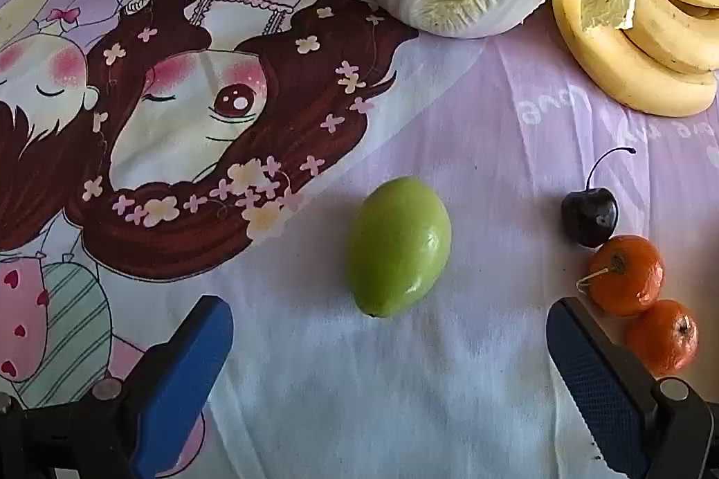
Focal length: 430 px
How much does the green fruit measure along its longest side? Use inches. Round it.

2 in

